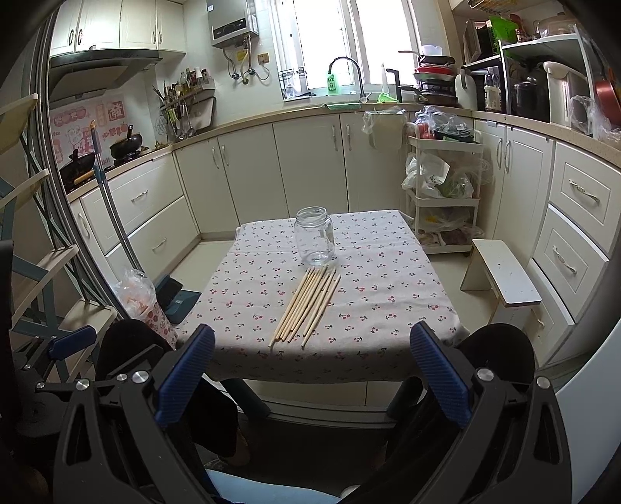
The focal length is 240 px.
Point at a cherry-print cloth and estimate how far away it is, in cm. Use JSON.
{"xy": [389, 289], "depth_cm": 44.0}
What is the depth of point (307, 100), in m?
1.500
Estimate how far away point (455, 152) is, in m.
0.907
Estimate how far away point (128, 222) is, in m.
1.028
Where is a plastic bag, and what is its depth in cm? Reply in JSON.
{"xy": [134, 291], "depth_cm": 73.6}
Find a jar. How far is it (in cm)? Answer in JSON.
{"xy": [313, 230], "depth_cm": 49.5}
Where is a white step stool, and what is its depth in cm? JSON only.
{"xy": [495, 268], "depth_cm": 66.4}
